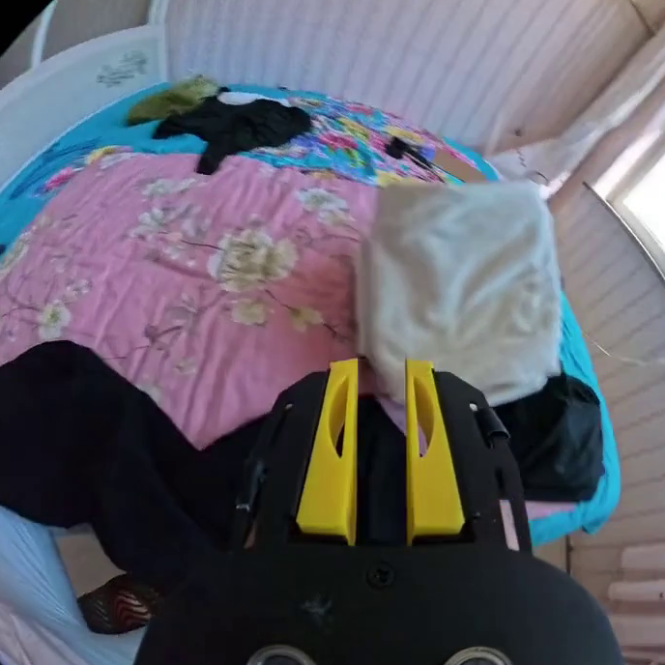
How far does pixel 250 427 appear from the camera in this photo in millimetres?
422

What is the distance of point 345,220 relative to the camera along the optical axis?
2.369 ft

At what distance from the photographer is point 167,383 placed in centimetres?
43.3

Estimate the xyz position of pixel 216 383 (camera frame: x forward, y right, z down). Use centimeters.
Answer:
(44.9, -20.4, 8.2)

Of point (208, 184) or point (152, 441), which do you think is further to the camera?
point (208, 184)

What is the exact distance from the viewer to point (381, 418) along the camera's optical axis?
46.7cm

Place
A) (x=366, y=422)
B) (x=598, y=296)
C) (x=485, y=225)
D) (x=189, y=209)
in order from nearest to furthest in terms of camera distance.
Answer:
(x=485, y=225)
(x=366, y=422)
(x=189, y=209)
(x=598, y=296)

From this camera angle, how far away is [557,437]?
0.385 m

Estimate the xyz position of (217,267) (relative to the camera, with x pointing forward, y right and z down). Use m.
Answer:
(0.587, -0.259, -0.147)

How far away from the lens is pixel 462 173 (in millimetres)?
1242

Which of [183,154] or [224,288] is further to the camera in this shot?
[183,154]

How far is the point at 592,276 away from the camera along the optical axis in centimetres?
129.1

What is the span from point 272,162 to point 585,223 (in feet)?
6.930

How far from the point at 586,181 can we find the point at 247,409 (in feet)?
7.906

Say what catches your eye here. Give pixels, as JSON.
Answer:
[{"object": "pants", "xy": [81, 460]}]

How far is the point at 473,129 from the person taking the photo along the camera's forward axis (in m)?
1.590

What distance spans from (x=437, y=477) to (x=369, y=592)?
0.035m

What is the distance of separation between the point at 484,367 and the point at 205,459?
458 mm
